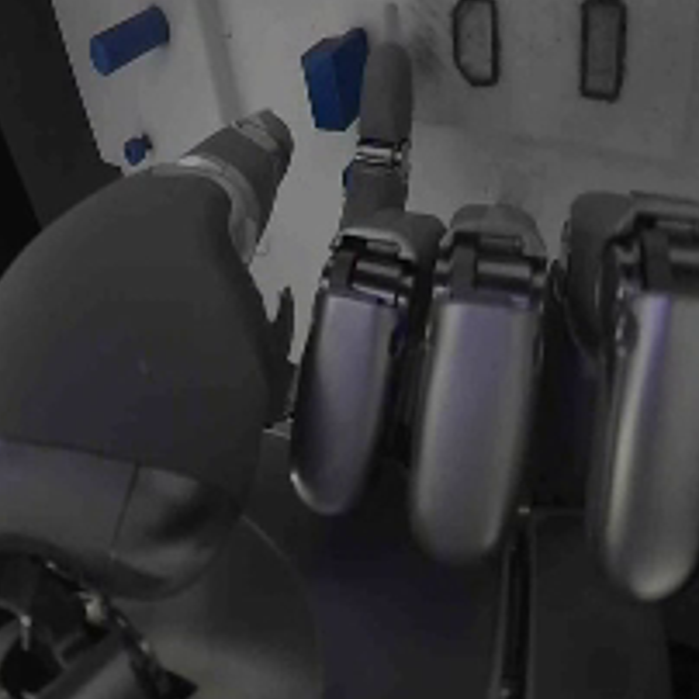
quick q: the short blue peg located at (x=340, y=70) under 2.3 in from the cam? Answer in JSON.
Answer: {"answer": false}
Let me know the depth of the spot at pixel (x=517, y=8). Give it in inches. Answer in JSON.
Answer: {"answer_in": 4.2}
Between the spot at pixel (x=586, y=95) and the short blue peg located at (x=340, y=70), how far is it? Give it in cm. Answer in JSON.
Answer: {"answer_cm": 6.9}
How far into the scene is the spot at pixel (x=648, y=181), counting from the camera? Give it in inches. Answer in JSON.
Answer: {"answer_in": 4.7}
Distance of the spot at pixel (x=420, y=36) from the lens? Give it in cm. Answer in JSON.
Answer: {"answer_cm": 12.6}
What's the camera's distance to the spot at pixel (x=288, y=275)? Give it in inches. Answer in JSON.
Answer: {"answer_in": 9.7}
